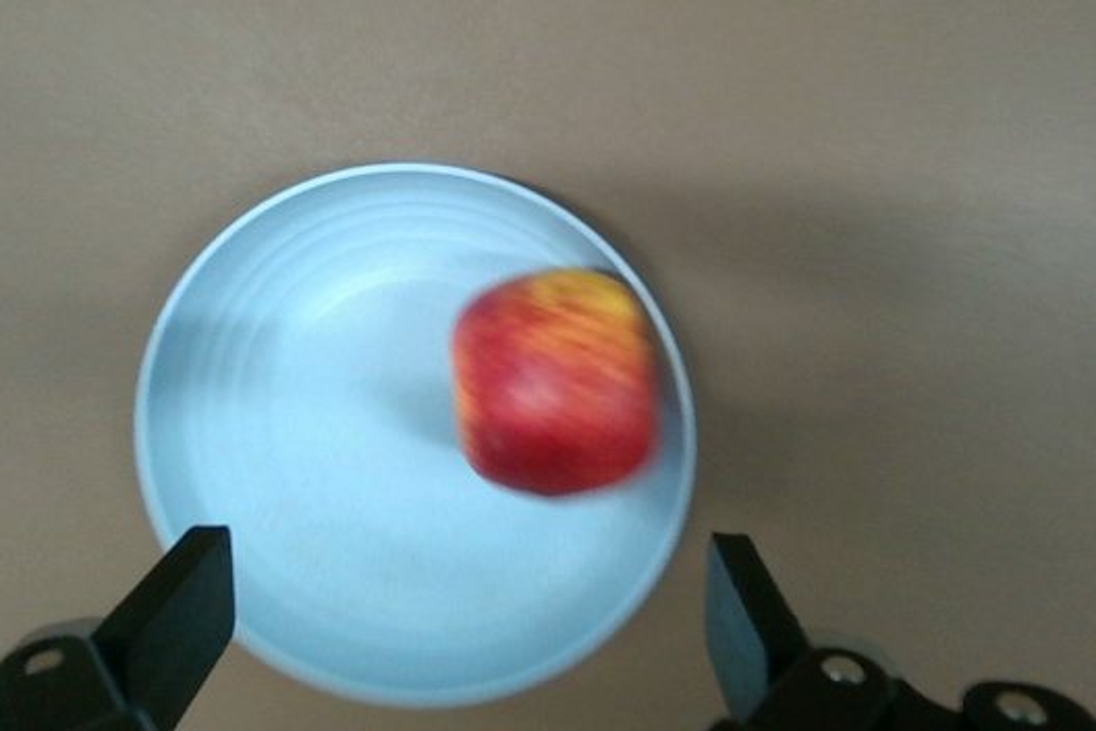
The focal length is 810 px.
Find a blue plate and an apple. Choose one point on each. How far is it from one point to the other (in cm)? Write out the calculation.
Blue plate: at (401, 582), depth ≈ 30.9 cm
Apple: at (553, 364), depth ≈ 24.7 cm
Difference across the image ≈ 10.7 cm
Depth difference = 30.9 − 24.7 = 6.2 cm
Total distance = √(difference across the image² + depth difference²) = √(10.7² + 6.2²) = 12.4 cm
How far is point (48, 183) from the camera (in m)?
0.304
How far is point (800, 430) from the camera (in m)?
0.305
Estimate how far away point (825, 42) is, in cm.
28.7
